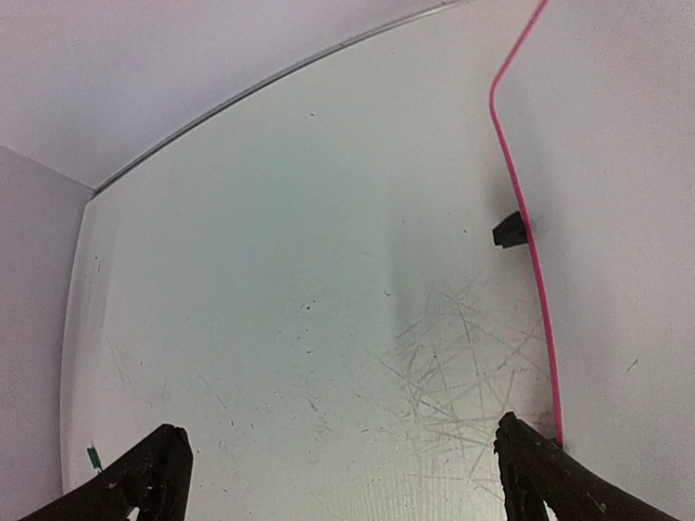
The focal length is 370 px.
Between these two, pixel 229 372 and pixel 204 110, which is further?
pixel 204 110

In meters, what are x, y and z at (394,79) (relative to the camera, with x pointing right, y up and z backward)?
(0.061, 0.201, -0.379)

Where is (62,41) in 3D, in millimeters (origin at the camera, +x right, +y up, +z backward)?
(-404, 320, -375)

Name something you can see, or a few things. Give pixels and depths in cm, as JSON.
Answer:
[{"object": "whiteboard", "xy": [618, 218], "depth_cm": 16.2}, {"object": "table", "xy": [270, 270], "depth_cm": 38.3}]

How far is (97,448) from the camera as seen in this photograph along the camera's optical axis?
1.534 ft

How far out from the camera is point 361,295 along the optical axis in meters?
0.325

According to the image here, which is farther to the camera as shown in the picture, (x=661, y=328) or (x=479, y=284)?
(x=479, y=284)

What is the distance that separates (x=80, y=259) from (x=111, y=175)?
0.672ft

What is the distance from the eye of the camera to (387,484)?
26.3cm

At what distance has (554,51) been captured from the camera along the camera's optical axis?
0.622 feet

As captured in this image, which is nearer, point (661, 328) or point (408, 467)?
point (661, 328)

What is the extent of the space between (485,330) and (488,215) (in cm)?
9.4

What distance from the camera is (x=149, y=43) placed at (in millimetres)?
425

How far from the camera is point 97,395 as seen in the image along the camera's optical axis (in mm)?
498

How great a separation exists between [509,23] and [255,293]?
41.0 cm

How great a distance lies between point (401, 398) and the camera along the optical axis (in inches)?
11.08

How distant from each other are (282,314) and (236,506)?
0.698ft

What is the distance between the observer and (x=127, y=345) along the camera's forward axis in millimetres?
483
